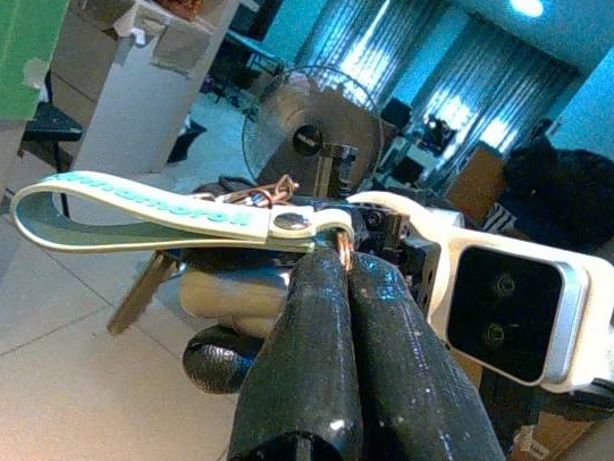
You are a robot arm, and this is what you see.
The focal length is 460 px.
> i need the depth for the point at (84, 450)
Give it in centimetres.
88.3 cm.
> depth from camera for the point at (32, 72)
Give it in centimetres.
64.8 cm.
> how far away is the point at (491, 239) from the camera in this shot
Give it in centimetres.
15.8 cm.
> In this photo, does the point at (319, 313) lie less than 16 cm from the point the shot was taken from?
Yes.
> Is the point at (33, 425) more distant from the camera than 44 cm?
Yes.
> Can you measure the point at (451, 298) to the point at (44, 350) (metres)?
1.074 m.
